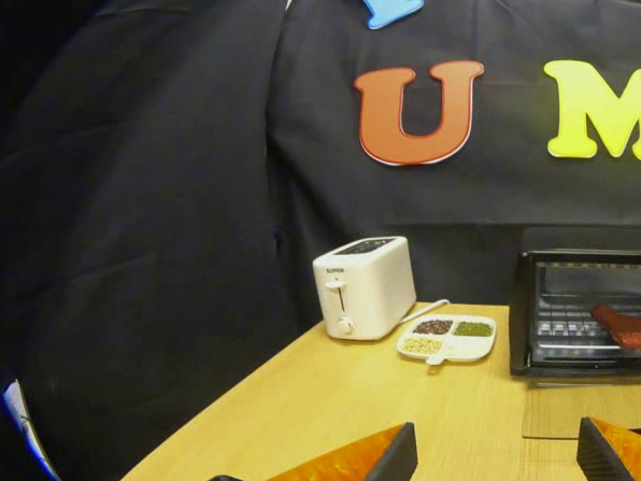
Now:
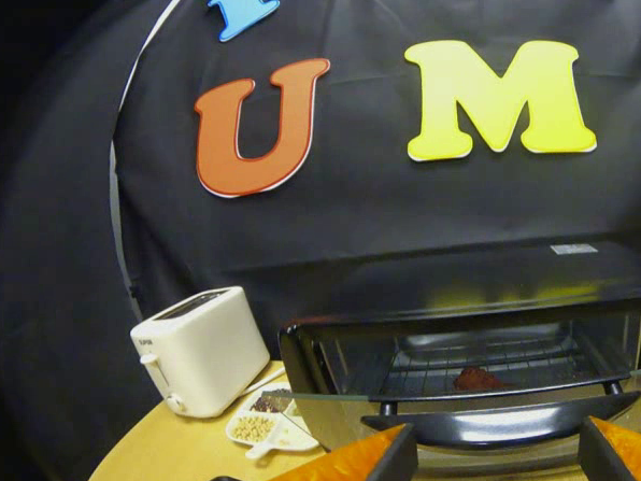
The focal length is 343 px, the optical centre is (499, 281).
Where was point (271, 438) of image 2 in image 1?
[442, 351]
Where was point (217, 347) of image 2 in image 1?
[391, 281]
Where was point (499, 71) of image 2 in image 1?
[617, 92]
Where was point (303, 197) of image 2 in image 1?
[457, 172]
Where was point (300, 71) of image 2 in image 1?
[458, 70]
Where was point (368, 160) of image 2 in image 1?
[513, 150]
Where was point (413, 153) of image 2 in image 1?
[552, 150]
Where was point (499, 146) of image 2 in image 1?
[616, 153]
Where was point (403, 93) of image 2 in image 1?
[544, 100]
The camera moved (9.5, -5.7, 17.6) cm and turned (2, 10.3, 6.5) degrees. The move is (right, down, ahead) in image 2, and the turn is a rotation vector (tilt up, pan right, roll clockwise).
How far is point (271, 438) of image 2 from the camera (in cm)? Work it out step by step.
In image 1: (442, 351)
Lens distortion: too large to triangulate
Estimated depth ≈ 28.6 cm
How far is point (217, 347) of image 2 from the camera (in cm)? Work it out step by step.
In image 1: (391, 281)
Lens distortion: too large to triangulate
Estimated depth ≈ 34.1 cm
